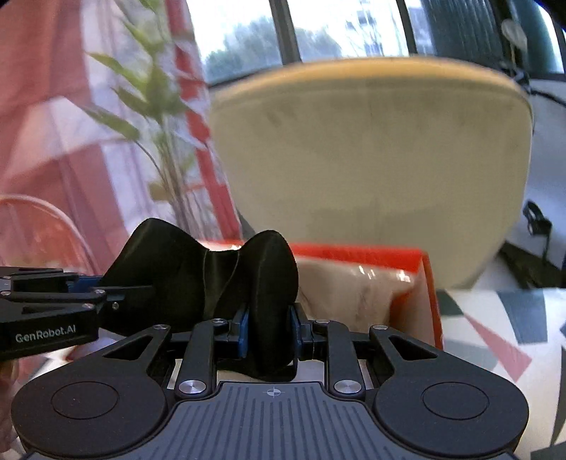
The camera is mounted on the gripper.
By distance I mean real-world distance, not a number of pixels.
As the crow flies, the spot at pixel (x=354, y=199) to the spot at pixel (x=420, y=386) is 10.1 inches.
Given the spot at pixel (x=207, y=329) and the spot at pixel (x=178, y=171), the farther one from the lens is the spot at pixel (x=178, y=171).
From the spot at pixel (x=178, y=171) to the spot at pixel (x=176, y=132) it is 4.3 inches.
